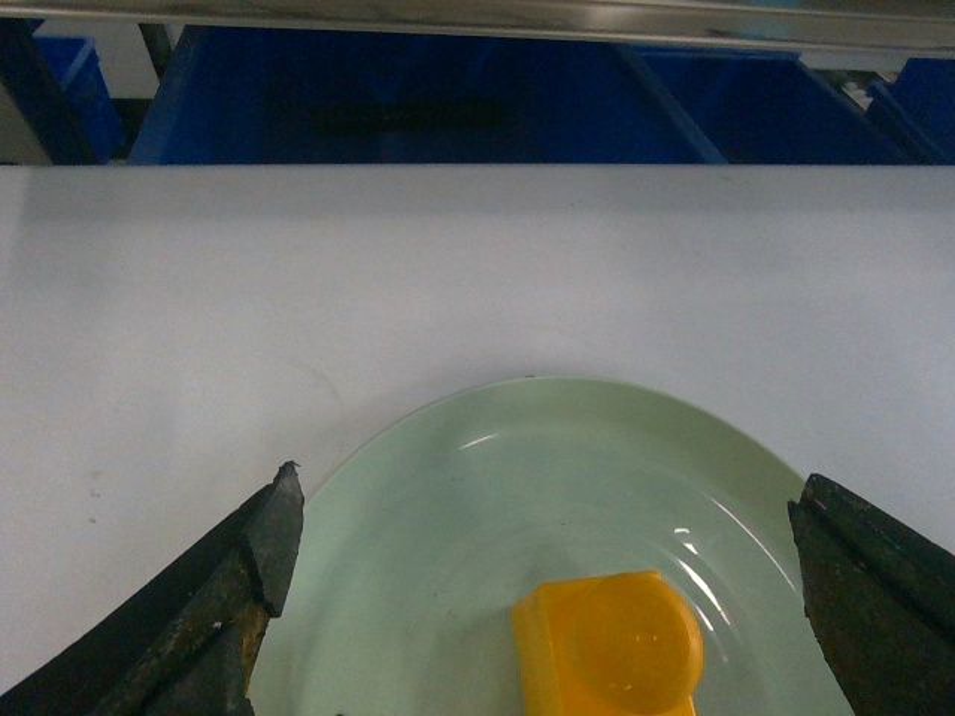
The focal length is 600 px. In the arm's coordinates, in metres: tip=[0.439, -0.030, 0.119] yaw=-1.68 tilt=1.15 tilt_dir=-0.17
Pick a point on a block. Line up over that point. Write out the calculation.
Block: pixel (614, 651)
Spot straight below the gripper: (492, 621)
Error right in the picture ~ 0.016 m
Error up in the picture ~ -0.017 m
Picture right, in the arm's axes = (cos(yaw), sin(yaw)) = (cos(-1.68), sin(-1.68)) = (-0.109, -0.994)
Picture up, in the arm's axes = (-sin(yaw), cos(yaw)) = (0.994, -0.109)
Move = error right * picture right + error up * picture up = 0.016 * (-0.109, -0.994) + (-0.017) * (0.994, -0.109) = (-0.019, -0.014) m
Goal = tip + move = (0.439, -0.030) + (-0.019, -0.014) = (0.420, -0.044) m
Distance to move = sqrt((-0.019)**2 + (-0.014)**2) = 0.024 m
Lined up to begin with (within 0.02 m)? 0.024 >= 0.02, so no
